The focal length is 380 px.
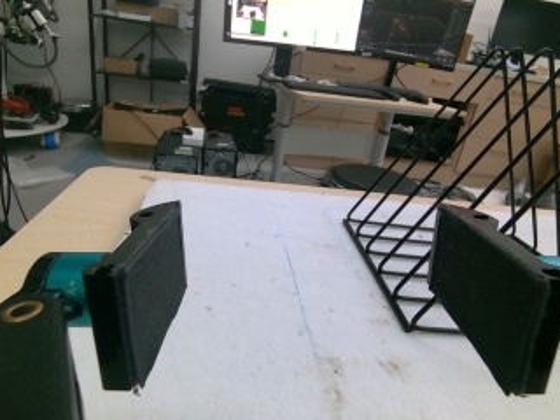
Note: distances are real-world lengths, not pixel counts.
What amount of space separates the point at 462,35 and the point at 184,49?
6.835 ft

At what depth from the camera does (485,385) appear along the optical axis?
0.214 meters

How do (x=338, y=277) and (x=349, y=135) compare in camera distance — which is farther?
(x=349, y=135)

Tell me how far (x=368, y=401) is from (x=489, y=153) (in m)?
3.176

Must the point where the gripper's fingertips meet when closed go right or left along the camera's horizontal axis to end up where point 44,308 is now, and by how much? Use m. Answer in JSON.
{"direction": "left", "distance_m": 0.046}

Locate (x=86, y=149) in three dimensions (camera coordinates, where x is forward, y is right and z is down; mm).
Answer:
(2512, -1300, -406)

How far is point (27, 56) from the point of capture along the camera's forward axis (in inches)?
107.86

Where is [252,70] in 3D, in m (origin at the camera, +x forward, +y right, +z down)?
(3.055, -0.221, -1.122)

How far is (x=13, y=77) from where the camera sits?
2771mm

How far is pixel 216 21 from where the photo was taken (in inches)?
114.11

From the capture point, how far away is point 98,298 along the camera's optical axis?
0.068 meters

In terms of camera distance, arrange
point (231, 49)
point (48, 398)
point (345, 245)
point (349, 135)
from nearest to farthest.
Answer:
point (48, 398) < point (345, 245) < point (349, 135) < point (231, 49)

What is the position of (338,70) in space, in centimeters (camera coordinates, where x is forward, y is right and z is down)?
(257.8, 39.5, -94.3)

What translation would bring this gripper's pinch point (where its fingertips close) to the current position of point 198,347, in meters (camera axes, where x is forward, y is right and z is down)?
(0.097, -0.052, 0.069)

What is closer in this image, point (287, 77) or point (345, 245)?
point (345, 245)

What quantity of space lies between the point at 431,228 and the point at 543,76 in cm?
328.7

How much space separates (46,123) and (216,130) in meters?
1.150

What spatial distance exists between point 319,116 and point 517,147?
162.5 cm

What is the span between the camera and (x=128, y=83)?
302.3 centimetres

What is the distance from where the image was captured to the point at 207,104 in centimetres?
284.4

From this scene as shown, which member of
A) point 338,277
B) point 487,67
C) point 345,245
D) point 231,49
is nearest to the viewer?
point 338,277

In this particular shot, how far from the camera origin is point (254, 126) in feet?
9.413

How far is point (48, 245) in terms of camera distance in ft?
1.037

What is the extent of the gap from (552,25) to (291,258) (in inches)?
144.83

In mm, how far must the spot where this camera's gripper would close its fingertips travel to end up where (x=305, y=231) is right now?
246

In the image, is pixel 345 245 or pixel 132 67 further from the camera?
pixel 132 67

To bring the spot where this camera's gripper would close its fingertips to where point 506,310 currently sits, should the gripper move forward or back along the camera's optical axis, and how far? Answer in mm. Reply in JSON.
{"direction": "back", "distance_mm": 35}
